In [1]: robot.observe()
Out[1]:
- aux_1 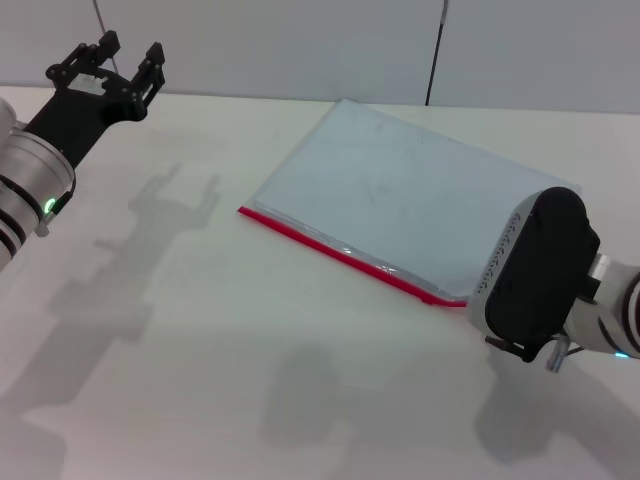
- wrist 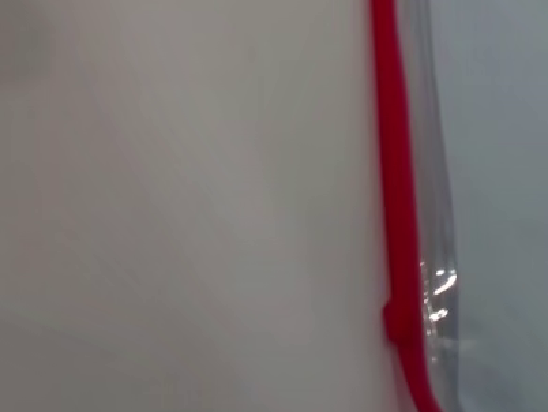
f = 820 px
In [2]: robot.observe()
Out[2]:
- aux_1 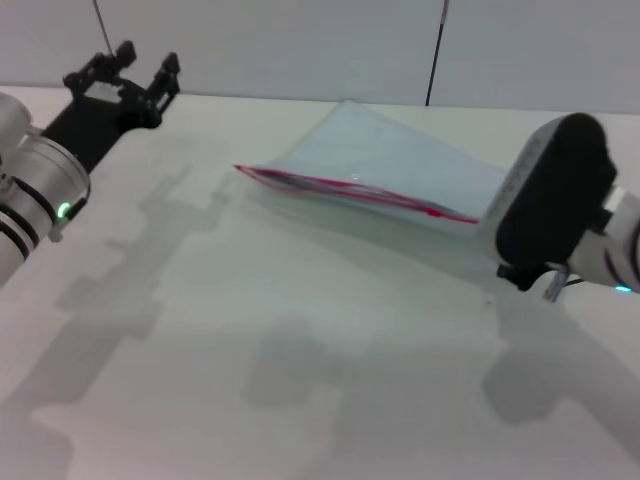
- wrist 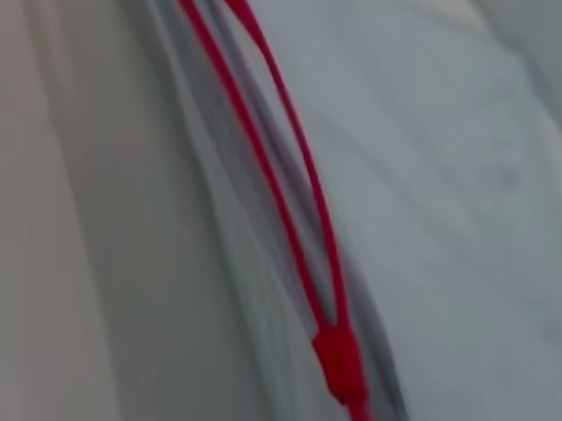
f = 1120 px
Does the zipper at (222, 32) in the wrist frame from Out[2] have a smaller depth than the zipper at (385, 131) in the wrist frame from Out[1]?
no

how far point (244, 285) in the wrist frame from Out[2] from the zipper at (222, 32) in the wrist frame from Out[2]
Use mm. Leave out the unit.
84

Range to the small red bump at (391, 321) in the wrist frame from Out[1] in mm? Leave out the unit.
224

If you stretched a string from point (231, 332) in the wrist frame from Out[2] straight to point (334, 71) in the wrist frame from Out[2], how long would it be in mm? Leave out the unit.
113

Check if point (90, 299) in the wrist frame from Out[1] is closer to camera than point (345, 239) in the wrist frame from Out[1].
yes

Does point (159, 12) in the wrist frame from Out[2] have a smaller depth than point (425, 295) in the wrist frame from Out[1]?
no

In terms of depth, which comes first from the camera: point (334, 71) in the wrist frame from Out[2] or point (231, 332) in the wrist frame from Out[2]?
point (231, 332) in the wrist frame from Out[2]

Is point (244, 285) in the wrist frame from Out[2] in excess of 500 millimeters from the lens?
no

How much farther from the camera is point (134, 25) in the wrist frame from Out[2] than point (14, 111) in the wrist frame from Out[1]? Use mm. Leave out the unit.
123

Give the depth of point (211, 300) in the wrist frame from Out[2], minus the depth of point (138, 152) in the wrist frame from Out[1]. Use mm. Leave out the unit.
79

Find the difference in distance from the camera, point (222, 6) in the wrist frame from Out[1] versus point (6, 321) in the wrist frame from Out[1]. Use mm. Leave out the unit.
54

